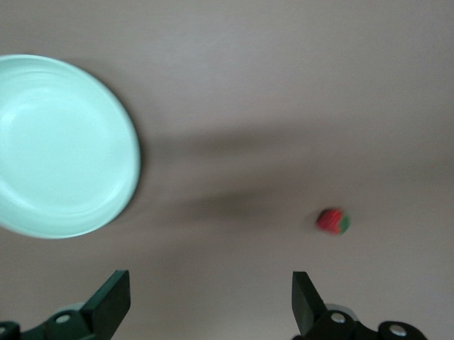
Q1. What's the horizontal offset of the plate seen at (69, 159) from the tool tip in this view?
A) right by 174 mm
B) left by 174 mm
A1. B) left by 174 mm

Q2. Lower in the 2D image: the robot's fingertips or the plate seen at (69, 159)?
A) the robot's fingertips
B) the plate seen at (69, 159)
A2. A) the robot's fingertips

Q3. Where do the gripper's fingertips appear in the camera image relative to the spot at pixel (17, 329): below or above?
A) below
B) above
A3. B) above

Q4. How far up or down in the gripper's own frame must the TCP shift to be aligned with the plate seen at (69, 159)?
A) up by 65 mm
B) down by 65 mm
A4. A) up by 65 mm

